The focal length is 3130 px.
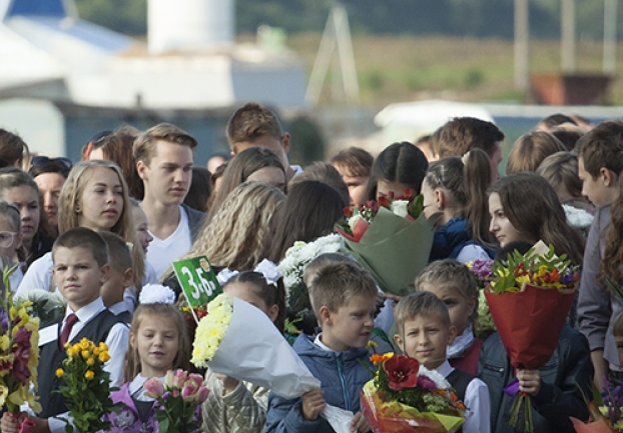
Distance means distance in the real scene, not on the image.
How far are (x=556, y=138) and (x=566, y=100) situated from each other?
48967 millimetres

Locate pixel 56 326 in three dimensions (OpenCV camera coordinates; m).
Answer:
(-1.21, 0.52, 14.79)

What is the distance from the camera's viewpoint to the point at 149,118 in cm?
7168

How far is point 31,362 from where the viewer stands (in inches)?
537

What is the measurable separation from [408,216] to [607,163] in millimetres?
1215

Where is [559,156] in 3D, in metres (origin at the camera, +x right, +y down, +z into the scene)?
(1.38, -0.34, 17.52)

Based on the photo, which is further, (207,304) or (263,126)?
(263,126)

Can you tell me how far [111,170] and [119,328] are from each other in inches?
69.3

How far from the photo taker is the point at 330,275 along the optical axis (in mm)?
13317

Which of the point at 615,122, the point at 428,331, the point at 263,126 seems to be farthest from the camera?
the point at 263,126

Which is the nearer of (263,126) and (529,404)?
(529,404)

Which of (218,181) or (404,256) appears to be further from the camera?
(218,181)

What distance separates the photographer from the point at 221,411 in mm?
13643

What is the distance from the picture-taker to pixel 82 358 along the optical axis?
1341cm

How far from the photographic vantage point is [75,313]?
14.6 m

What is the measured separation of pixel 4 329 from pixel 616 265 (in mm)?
2690

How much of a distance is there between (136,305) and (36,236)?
295cm

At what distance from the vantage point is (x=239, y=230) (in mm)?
15170

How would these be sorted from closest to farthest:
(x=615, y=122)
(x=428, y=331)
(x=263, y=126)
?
(x=428, y=331) → (x=615, y=122) → (x=263, y=126)

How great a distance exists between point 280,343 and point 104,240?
6.61ft

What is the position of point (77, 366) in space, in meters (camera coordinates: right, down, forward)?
(-1.00, 0.64, 13.37)

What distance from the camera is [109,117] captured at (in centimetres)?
7447

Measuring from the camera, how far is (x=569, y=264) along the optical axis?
1301 centimetres
